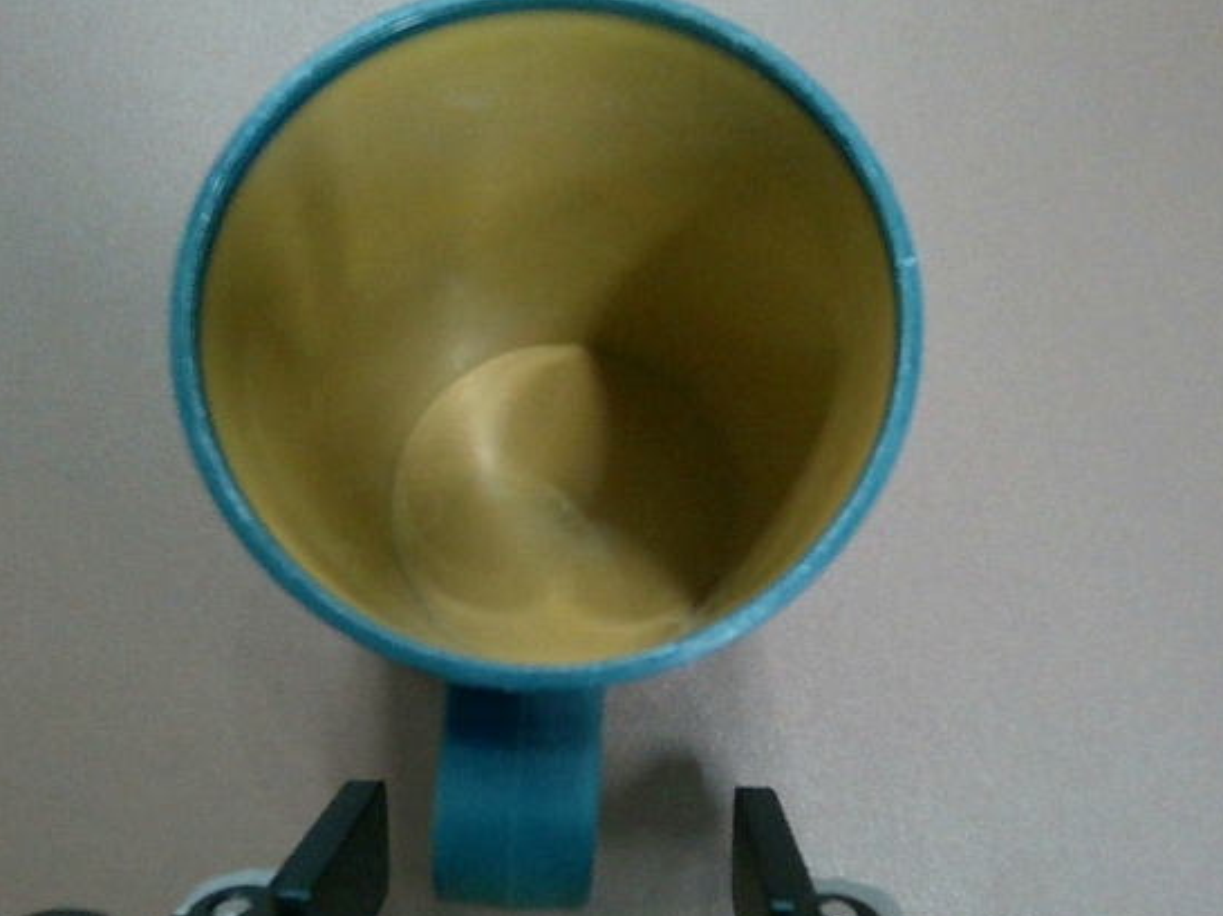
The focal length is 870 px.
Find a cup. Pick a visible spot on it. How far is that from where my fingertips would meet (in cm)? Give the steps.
Where the fingertips would meet: pixel (559, 855), depth ≈ 16.4 cm
Cup: pixel (545, 314), depth ≈ 17.7 cm
Forward = object depth − fingertip depth = 17.7 − 16.4 = 1.3 cm
Right of the fingertips ≈ -0.4 cm
Down from the fingertips ≈ -10.5 cm
Distance = √(forward² + right² + down²) = √(1.3² + (-0.4)² + (-10.5)²) = 10.6 cm
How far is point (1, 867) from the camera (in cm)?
16.5
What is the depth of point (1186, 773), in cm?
18.1
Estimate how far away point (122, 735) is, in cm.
17.1
